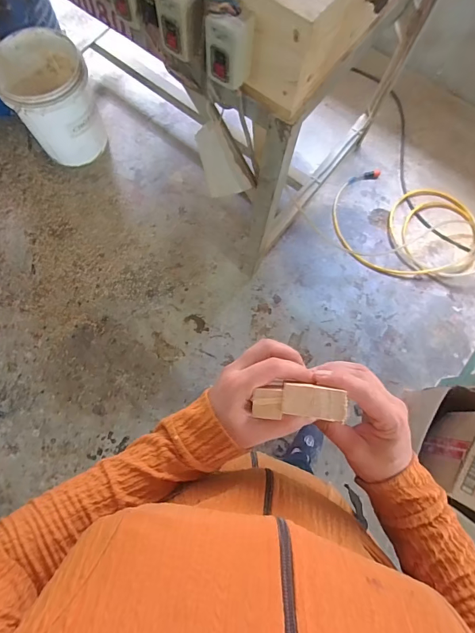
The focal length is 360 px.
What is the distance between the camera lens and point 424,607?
204 mm

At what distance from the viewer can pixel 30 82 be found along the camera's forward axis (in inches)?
52.87

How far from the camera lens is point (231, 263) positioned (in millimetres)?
1482

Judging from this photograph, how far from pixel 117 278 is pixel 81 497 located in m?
1.19

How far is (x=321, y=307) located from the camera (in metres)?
1.42

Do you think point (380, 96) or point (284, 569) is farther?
point (380, 96)

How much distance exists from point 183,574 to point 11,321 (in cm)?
142.3

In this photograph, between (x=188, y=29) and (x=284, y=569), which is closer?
(x=284, y=569)

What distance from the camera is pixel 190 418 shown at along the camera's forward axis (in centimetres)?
32.4

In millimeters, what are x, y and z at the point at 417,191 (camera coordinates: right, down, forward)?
(754, -525, 1520)

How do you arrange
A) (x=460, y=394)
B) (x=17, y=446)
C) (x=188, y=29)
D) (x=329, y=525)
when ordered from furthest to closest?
(x=17, y=446) > (x=460, y=394) > (x=188, y=29) > (x=329, y=525)

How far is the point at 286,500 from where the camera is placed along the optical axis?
1.049 ft

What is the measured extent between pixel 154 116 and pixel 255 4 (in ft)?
4.10

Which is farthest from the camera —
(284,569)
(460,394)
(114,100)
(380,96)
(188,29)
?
(114,100)

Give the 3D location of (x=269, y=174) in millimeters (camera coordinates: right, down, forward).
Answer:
(71, -316, 793)

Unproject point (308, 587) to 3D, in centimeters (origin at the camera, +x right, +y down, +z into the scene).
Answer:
(3.7, 14.3, 19.2)

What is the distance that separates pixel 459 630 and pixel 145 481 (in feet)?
0.77

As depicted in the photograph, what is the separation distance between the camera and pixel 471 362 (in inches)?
49.46

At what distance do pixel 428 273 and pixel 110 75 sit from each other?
1.64 metres

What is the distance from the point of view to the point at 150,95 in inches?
61.88

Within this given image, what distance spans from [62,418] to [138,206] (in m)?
0.90

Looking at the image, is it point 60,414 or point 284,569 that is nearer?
point 284,569

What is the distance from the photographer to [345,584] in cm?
20.1
